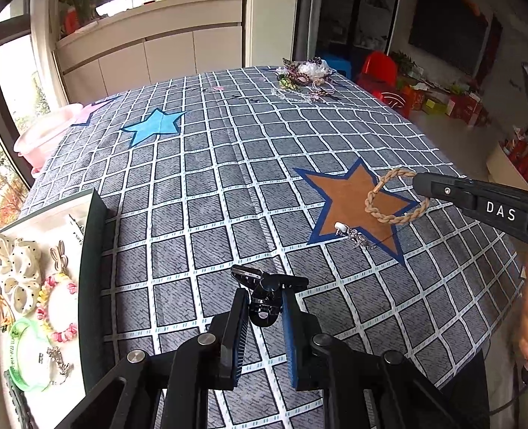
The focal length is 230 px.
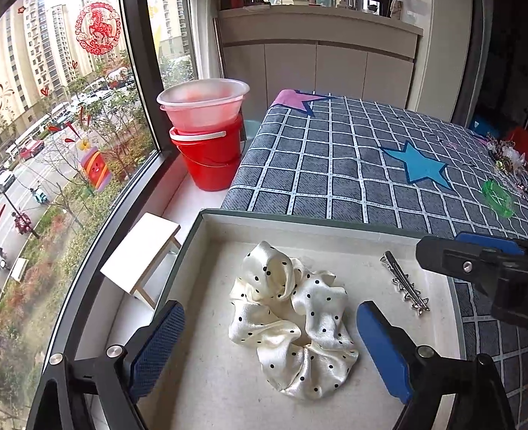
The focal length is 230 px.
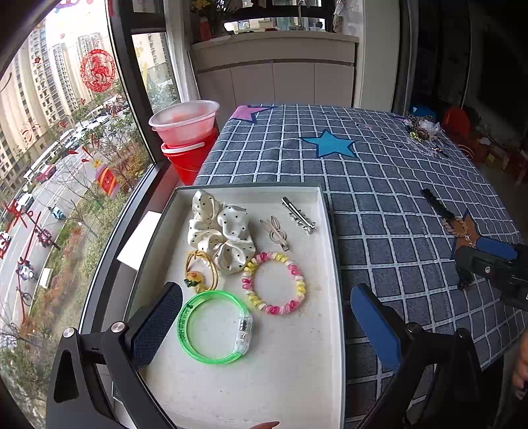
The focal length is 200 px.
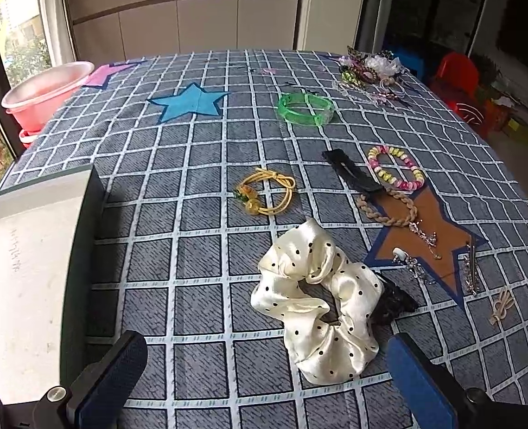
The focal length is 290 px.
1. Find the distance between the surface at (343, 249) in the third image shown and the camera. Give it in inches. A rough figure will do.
about 9 inches
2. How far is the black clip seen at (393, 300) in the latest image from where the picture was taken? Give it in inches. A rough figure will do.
about 7 inches
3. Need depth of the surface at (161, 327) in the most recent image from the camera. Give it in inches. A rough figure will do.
about 7 inches
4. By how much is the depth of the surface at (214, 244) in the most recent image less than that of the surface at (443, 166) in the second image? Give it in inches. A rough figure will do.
3 inches
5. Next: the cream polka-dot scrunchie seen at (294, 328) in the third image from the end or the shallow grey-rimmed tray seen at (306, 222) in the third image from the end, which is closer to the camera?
the cream polka-dot scrunchie
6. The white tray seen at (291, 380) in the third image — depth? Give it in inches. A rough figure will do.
about 6 inches
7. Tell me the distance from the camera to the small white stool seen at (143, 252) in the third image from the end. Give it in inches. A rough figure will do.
about 26 inches
